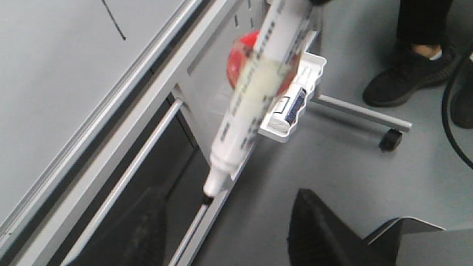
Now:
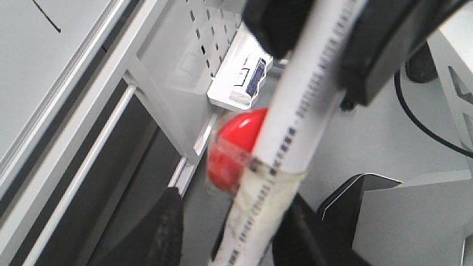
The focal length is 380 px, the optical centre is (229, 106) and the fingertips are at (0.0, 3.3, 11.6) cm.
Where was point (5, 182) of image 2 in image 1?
[67, 163]
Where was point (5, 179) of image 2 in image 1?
[68, 160]
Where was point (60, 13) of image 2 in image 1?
[127, 24]
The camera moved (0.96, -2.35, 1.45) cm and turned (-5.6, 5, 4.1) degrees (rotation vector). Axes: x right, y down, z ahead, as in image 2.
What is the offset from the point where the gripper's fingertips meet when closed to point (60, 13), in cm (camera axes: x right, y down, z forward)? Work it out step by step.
Same point in image 1: (127, 24)
Lens distortion: small
Corrected for the turn = (127, 24) rotated by (5.6, -5, -4.1) degrees = (80, -10)
Parallax in y = -10 - 13 = -23 px
Pixels from centre = -10 - 106 = -116 px
Depth = (focal length × move down - pixels from centre × move ahead) / parallax = (380 × (-2.35) - (-116) × 1.45) / (-23) = (-893 - (-168.2)) / (-23) = -724.8 / (-23) = 31.5 cm
Right of the camera ≈ -13.8 cm
Down from the camera ≈ -7.6 cm
From the fingertips = (right, down, depth) - fingertips = (-13.8, -7.6, 31.5) - (0.0, 3.3, 11.6) = (-13.8, -10.9, 19.9) cm
Between the fingers? no
